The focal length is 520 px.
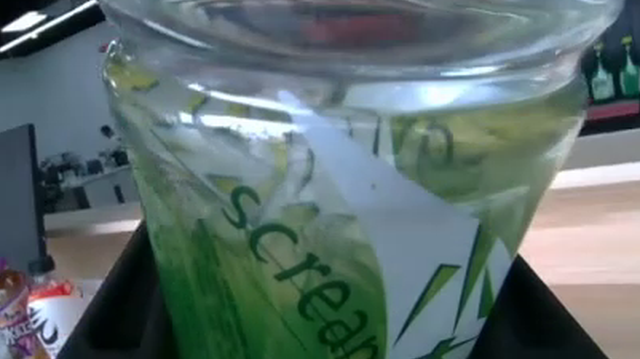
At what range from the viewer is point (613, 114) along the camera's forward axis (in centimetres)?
186.3

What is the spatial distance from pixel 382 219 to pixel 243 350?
0.098ft

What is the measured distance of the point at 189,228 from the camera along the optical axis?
0.237ft

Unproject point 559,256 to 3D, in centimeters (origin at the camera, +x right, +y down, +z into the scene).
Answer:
(28.5, 9.4, 65.4)

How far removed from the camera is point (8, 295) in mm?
642

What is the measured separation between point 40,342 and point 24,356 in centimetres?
2.9

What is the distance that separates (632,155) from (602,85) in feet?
4.95

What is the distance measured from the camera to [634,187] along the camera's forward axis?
59.2 centimetres

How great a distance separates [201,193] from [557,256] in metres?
0.66

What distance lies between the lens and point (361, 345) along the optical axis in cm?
7.4

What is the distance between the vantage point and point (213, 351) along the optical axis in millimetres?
79

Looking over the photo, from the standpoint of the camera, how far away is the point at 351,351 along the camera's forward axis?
0.07m

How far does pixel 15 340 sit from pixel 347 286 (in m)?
0.74

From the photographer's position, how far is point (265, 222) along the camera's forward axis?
0.220 ft

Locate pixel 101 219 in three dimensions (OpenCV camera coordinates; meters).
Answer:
(-0.417, 0.076, 0.958)

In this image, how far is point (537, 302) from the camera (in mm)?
91

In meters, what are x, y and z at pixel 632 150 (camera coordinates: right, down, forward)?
(0.307, -0.027, 0.550)

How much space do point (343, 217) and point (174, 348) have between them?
4.1cm
